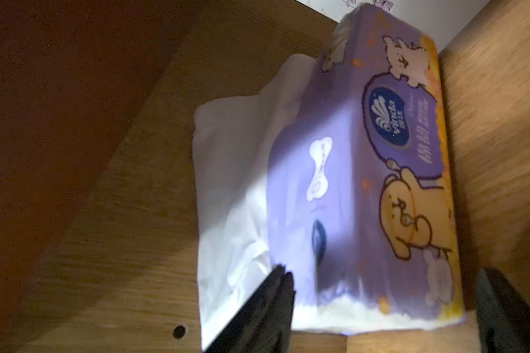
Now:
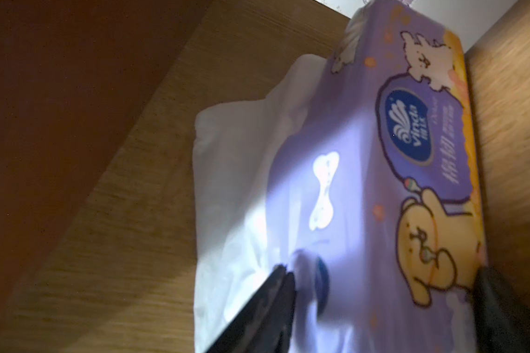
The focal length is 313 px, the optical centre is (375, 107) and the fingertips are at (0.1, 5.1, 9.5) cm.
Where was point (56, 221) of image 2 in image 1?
[73, 200]
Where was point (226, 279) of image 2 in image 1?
[229, 250]
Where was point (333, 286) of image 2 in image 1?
[329, 242]
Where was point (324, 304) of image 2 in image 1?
[322, 256]
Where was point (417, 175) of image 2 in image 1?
[397, 156]
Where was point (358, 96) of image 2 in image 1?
[346, 91]
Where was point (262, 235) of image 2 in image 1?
[262, 210]
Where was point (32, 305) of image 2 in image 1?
[53, 273]
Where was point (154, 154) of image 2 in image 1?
[157, 142]
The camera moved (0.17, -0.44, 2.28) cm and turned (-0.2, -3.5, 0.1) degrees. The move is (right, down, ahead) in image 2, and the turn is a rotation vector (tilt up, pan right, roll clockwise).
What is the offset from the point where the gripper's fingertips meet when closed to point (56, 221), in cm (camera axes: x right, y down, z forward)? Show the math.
In image 1: (73, 200)
Lens distortion: small
Corrected for the turn = (73, 200) rotated by (0.2, 3.5, -0.1) degrees = (108, 194)
Parallax in x = 108 − 56 = 52 px
Pixels from centre = 108 − 375 = -267 px
Depth = (focal length × move right − pixels from centre × move ahead) / parallax = (313 × 0.17 − (-267) × 2.28) / 52 = (53.21 − (-608.76)) / 52 = 661.97 / 52 = 12.7 cm
Right of the camera ≈ -13.0 cm
Down from the camera ≈ 4.4 cm
From the fingertips = (right, down, depth) − fingertips = (-13.0, 4.4, 12.7) − (0.1, 5.1, 9.5) = (-13.1, -0.7, 3.2) cm
Would the fingertips close on that exact spot? no
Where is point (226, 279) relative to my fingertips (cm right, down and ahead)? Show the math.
In image 1: (229, 250)
Lens distortion: small
Corrected for the turn = (229, 250) rotated by (0.2, 3.5, -0.1) degrees = (252, 245)
Parallax in y = 245 − 279 = -34 px
Pixels from centre = 245 − 107 = 138 px
Depth = (focal length × move down − pixels from centre × move ahead) / parallax = (313 × (-0.44) − 138 × 2.28) / (-34) = (-137.72 − 314.64) / (-34) = -452.36 / (-34) = 13.3 cm
Right of the camera ≈ -6.4 cm
Down from the camera ≈ 6.8 cm
From the fingertips = (right, down, depth) − fingertips = (-6.4, 6.8, 13.3) − (0.1, 5.1, 9.5) = (-6.5, 1.7, 3.8) cm
Would the fingertips close on that exact spot? no
